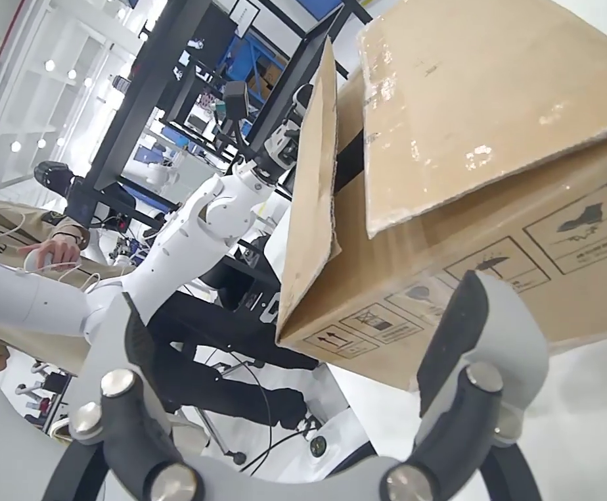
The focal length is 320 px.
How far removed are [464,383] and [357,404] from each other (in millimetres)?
331

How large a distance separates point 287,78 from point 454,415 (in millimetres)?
1183

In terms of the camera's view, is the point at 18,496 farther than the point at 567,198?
Yes

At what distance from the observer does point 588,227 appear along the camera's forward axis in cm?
14.1

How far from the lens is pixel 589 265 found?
15.8cm

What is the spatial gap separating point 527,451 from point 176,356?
101.2cm

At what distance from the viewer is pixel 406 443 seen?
300 mm

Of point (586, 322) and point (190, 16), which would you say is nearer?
point (586, 322)

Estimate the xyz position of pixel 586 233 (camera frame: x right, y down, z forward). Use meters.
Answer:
(0.131, -0.007, 0.143)

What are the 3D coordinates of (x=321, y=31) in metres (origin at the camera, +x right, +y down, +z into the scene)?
(0.049, -0.675, 1.009)

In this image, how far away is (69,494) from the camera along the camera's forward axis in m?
0.067

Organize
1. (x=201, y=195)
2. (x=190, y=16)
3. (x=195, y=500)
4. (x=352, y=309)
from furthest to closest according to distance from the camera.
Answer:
(x=190, y=16)
(x=201, y=195)
(x=352, y=309)
(x=195, y=500)

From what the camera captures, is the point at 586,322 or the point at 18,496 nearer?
the point at 586,322

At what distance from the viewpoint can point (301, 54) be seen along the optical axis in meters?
1.123

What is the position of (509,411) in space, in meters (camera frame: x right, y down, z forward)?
(0.052, 0.042, 0.078)

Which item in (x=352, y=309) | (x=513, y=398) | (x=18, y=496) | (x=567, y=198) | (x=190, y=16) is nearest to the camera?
(x=513, y=398)

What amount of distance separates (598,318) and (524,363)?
0.578 feet

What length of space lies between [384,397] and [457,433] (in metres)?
0.309

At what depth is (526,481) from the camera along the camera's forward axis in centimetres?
7.1

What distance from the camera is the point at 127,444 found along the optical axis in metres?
0.064

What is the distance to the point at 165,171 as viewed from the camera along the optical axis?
5.148ft

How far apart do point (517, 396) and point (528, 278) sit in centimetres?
11.4

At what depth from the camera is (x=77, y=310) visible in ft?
1.723
